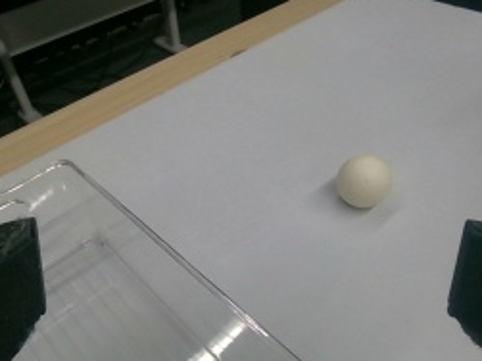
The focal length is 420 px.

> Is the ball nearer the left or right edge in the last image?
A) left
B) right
B)
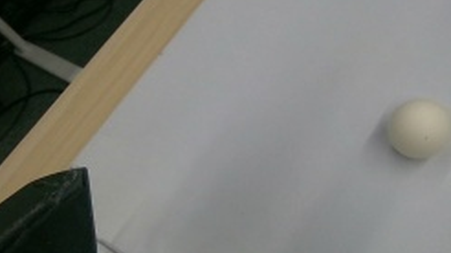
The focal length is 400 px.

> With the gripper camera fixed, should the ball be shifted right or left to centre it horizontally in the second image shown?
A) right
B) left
B)
